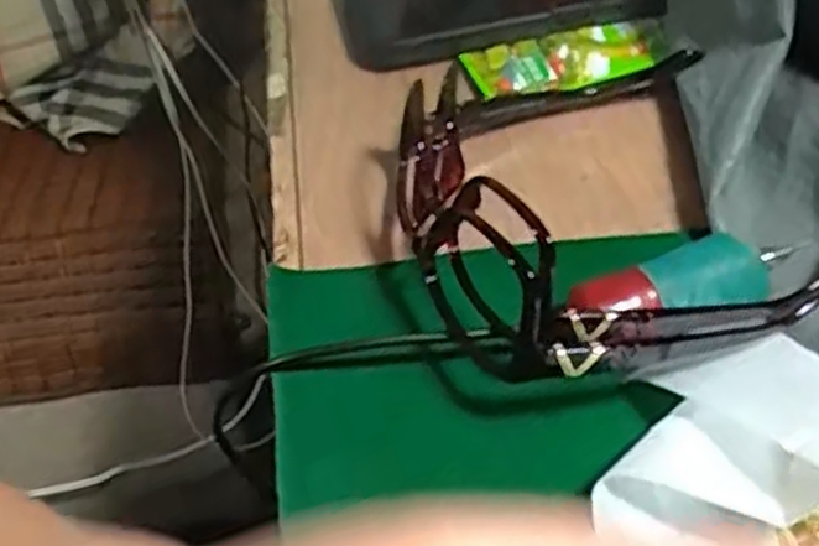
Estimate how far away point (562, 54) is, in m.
0.46
